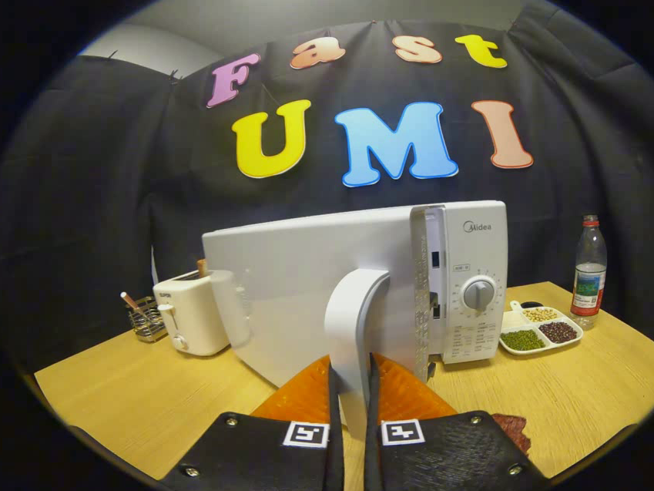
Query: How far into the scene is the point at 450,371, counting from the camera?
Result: The depth of the point at 450,371 is 249 mm.
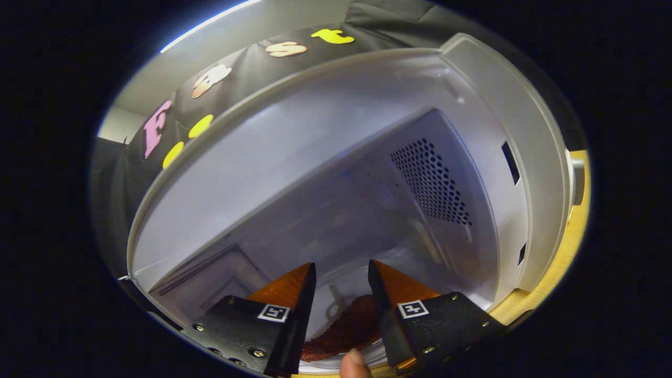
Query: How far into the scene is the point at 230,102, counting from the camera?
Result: The depth of the point at 230,102 is 433 mm.
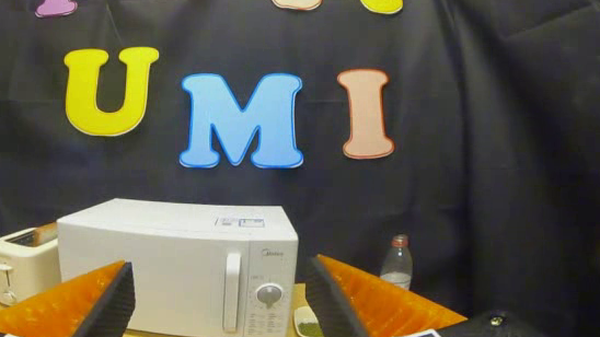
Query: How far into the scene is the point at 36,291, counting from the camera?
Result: The depth of the point at 36,291 is 490 mm.
